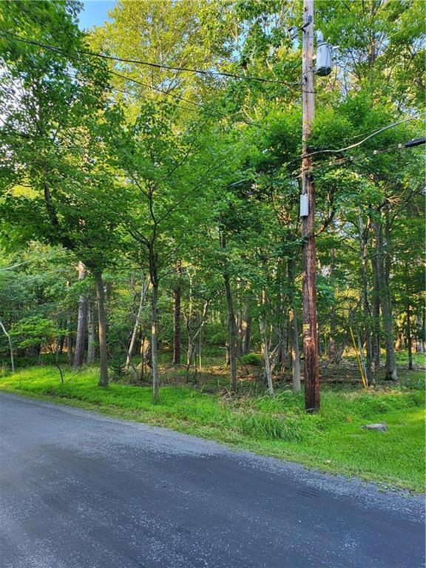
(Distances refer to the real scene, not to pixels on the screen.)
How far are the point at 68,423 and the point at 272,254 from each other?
5.41 meters

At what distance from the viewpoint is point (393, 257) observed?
36.9 ft

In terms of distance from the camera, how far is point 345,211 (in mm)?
8664

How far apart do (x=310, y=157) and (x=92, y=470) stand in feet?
20.0

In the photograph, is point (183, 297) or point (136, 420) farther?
point (183, 297)

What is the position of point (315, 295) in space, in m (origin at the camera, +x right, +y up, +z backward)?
(1.90, -0.21, -5.93)

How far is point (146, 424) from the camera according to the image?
18.4 ft

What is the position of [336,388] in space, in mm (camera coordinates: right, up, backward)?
(3553, -3002, -9180)

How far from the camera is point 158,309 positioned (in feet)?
38.5

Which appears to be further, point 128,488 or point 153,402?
point 153,402

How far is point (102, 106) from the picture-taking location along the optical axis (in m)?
6.83

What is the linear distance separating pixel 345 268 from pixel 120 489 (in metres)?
10.6

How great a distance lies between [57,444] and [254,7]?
10255 mm

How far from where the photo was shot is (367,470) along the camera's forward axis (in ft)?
11.9

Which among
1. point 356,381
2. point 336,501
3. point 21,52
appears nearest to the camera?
point 336,501

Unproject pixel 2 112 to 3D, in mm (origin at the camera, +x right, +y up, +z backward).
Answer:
(-4312, 3524, -6559)

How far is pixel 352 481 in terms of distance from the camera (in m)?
3.34

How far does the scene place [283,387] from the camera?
348 inches

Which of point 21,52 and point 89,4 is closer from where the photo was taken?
point 21,52

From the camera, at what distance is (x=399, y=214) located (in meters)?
11.0

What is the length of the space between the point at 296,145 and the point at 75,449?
728cm

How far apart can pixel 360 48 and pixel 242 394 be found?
10319 mm

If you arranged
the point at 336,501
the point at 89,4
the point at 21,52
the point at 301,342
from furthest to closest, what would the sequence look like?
the point at 301,342
the point at 89,4
the point at 21,52
the point at 336,501
